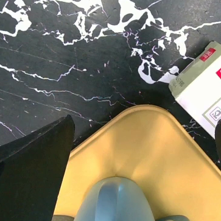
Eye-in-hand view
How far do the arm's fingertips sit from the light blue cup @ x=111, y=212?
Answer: 7.0 cm.
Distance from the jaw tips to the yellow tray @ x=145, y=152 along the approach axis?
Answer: 2.3 cm.
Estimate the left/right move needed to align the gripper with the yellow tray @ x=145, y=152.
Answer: Right 0.1 cm.
